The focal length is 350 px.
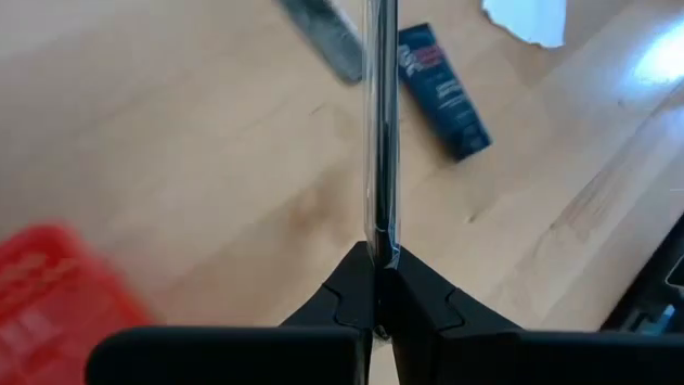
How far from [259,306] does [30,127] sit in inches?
5.84

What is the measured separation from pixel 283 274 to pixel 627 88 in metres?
0.36

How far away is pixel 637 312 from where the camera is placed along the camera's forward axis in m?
0.29

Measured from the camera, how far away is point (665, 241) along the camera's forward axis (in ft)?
1.06

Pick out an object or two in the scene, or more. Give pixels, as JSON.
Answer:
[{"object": "slim grey tube", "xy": [379, 127]}]

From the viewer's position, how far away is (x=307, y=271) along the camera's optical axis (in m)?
0.21

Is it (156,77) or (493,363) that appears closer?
(493,363)

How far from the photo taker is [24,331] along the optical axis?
0.16m

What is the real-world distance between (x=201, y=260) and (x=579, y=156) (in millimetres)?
308

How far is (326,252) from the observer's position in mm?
217

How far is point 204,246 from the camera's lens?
195mm

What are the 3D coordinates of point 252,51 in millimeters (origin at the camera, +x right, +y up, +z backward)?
(-55, 86, -215)

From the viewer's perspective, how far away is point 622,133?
0.32 m

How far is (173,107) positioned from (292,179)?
0.08m

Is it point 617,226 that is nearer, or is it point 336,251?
point 336,251

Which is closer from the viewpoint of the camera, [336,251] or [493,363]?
[493,363]

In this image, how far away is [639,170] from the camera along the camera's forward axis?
32.2cm

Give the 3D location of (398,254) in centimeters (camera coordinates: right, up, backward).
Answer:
(1.5, -1.7, -9.5)
